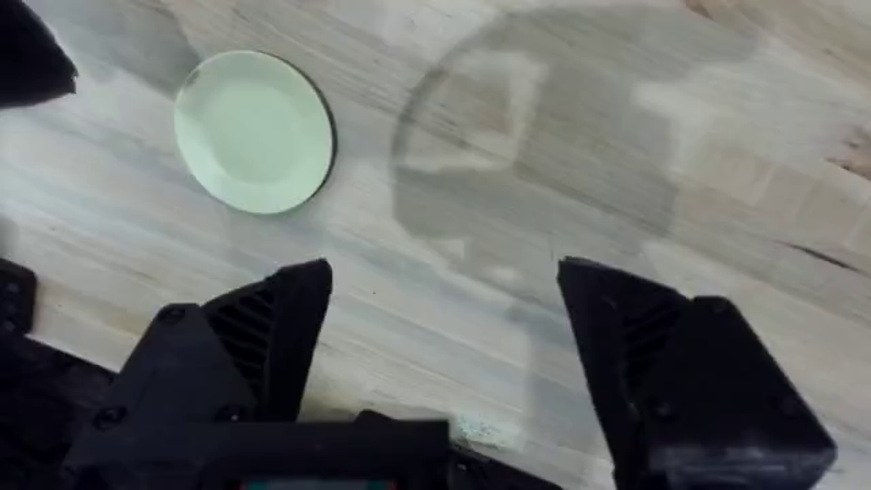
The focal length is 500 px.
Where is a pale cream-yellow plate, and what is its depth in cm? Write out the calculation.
Location: (255, 140)
Endpoints: (194, 71), (315, 192)
Size in pixels = sqrt((315 - 194)^2 + (192 - 71)^2) = 171 px
Physical size ≈ 11.8 cm
Depth = focal length * physical size / size in pixels = 500 * 11.8 / 171 = 34.5 cm
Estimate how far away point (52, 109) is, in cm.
36.9
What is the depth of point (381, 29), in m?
0.328
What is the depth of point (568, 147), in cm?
34.4
